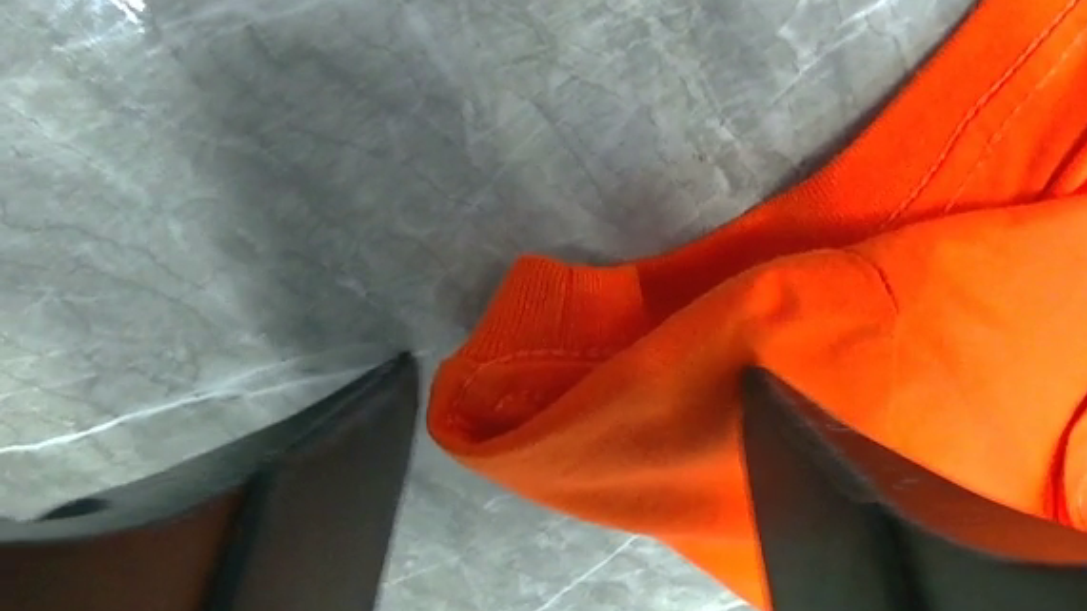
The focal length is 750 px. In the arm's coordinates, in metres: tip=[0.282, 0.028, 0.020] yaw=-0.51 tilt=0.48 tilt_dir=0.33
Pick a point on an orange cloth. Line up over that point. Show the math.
Orange cloth: at (987, 286)
Where the gripper would land: (576, 378)
Offset right in the image ≈ 0.088 m
Offset up in the image ≈ 0.011 m
Image right, in the arm's axes = (cos(yaw), sin(yaw)) = (cos(-0.51), sin(-0.51)) = (0.873, -0.488)
Image up, in the arm's axes = (-sin(yaw), cos(yaw)) = (0.488, 0.873)
Move = offset right * image right + offset up * image up = 0.088 * (0.873, -0.488) + 0.011 * (0.488, 0.873) = (0.082, -0.033) m
Goal = tip + move = (0.282, 0.028) + (0.082, -0.033) = (0.364, -0.005) m
Distance to move = sqrt(0.082^2 + (-0.033)^2) = 0.088 m
Already lined up (within 0.02 m)? 0.088 >= 0.02, so no
